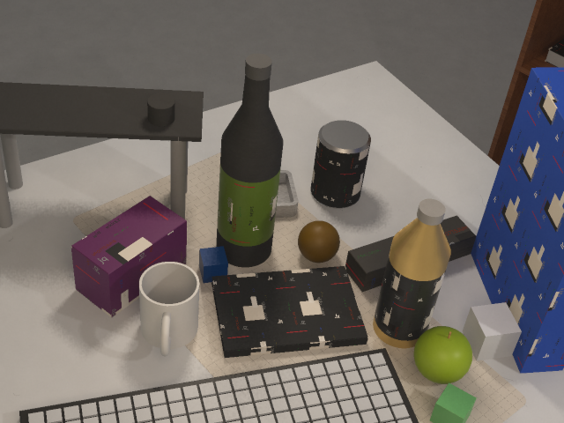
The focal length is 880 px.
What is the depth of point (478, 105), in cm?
296.5
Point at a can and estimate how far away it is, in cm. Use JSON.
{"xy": [340, 164], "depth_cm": 121.8}
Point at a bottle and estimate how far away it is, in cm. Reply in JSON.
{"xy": [249, 172], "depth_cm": 106.4}
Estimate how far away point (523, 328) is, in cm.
107.3
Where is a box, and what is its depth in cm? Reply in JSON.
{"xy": [127, 253], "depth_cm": 106.8}
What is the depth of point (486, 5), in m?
3.473
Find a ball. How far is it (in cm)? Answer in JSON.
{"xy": [318, 241], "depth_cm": 115.7}
